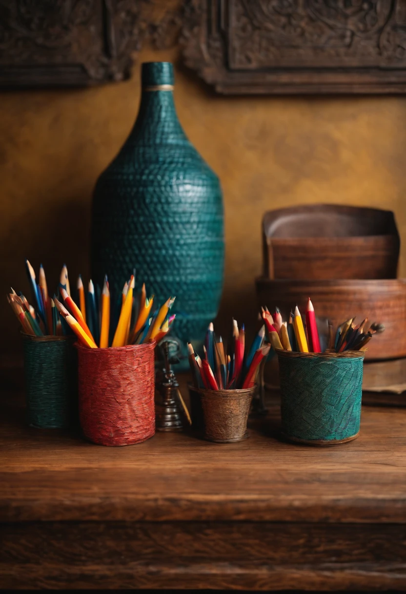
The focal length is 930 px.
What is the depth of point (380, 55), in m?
1.459
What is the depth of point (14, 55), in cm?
147.5
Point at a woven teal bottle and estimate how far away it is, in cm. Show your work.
Pixel: (160, 214)
Endpoints: (143, 64), (184, 344)
Size in pixels = √((184 - 143)² + (344 - 64)²) = 283 px
Real size ≈ 39.4 cm
Distance from the camera = focal length · real size / size in pixels = 930 · 39.4 / 283 = 129.5 cm
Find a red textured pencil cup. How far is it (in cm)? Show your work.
Pixel: (117, 393)
Endpoints: (116, 349), (117, 445)
Size in pixels = √((117 - 116)² + (445 - 349)²) = 96 px
Real size ≈ 10.9 cm
Distance from the camera = focal length · real size / size in pixels = 930 · 10.9 / 96 = 105.6 cm
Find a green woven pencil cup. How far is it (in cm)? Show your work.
Pixel: (321, 396)
Endpoints: (320, 354), (321, 444)
Size in pixels = √((321 - 320)² + (444 - 354)²) = 90 px
Real size ≈ 10.2 cm
Distance from the camera = focal length · real size / size in pixels = 930 · 10.2 / 90 = 105.4 cm
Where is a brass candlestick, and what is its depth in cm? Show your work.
Pixel: (169, 397)
Endpoints: (166, 340), (170, 431)
Size in pixels = √((170 - 166)² + (431 - 340)²) = 91 px
Real size ≈ 11.0 cm
Distance from the camera = focal length · real size / size in pixels = 930 · 11.0 / 91 = 112.4 cm
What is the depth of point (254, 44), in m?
1.465
